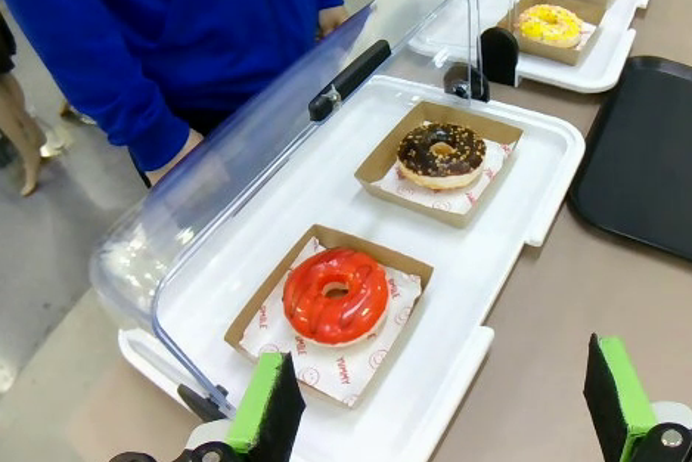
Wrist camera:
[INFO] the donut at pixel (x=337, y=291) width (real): 9.0 cm
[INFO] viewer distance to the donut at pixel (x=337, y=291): 45.7 cm
